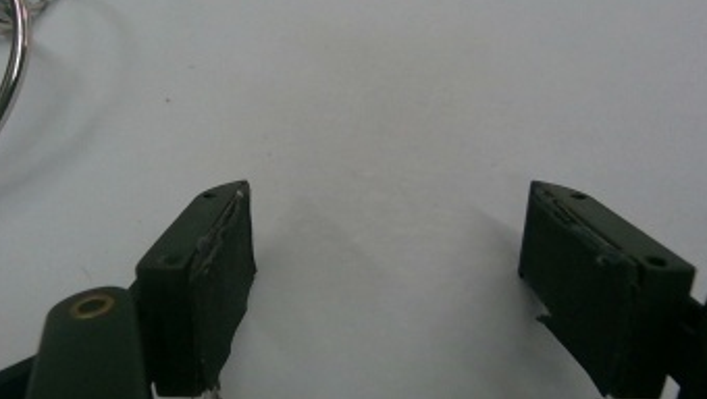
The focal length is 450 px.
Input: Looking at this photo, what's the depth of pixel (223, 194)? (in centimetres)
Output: From the lens, pixel (223, 194) is about 8.5 centimetres away.
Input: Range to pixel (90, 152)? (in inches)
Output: Looking through the camera, pixel (90, 152) is about 4.8 inches away.
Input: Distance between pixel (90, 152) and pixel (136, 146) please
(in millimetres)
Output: distance from pixel (90, 152) to pixel (136, 146) is roughly 12 millimetres
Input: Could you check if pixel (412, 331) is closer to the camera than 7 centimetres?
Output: nope
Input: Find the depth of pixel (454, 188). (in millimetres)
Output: Along the camera's viewing axis, pixel (454, 188) is 118 millimetres out.
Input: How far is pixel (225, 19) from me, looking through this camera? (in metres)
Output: From where the picture was taken, pixel (225, 19) is about 0.143 metres away.
